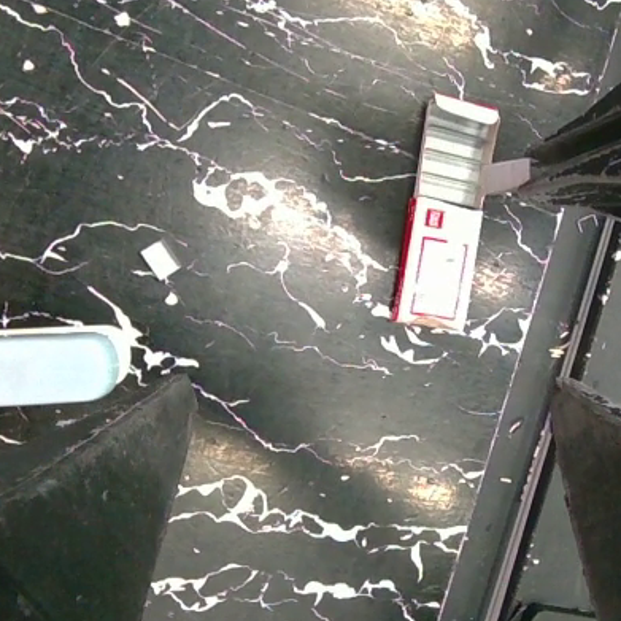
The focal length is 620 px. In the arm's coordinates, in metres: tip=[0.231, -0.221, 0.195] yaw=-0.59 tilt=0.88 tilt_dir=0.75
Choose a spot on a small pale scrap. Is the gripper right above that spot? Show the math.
Small pale scrap: pixel (156, 254)
Where the gripper would land: (278, 341)
Error right in the picture ≈ -0.061 m
Error up in the picture ≈ 0.043 m
Picture right, in the arm's axes = (cos(yaw), sin(yaw)) = (cos(-0.59), sin(-0.59)) = (0.831, -0.556)
Picture up, in the arm's axes = (-sin(yaw), cos(yaw)) = (0.556, 0.831)
Move = error right × picture right + error up × picture up = -0.061 × (0.831, -0.556) + 0.043 × (0.556, 0.831) = (-0.027, 0.070) m
Target = tip + move = (0.231, -0.221) + (-0.027, 0.070) = (0.204, -0.151) m
Length of the move = √((-0.027)² + 0.070²) = 0.075 m
Lined up (within 0.02 m)? 0.075 ≥ 0.02, so no
